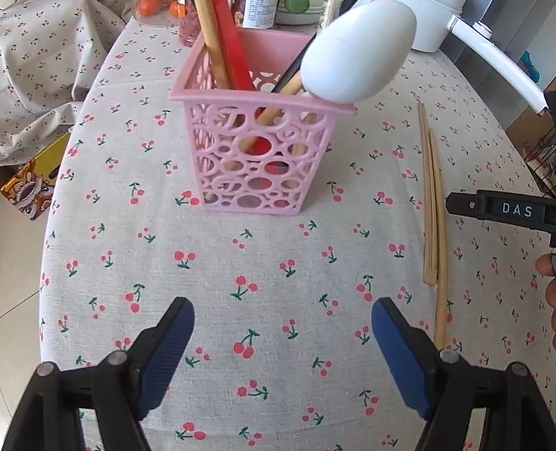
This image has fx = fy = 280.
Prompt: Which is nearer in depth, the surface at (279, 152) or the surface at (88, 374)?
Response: The surface at (88, 374)

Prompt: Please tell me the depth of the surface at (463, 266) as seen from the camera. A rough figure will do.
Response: 8 inches

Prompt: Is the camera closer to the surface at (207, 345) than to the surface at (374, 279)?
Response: Yep

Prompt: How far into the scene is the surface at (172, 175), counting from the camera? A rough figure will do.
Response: 8 inches

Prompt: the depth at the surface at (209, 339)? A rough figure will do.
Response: 6 inches

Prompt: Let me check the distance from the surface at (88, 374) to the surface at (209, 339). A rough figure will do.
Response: 4 inches

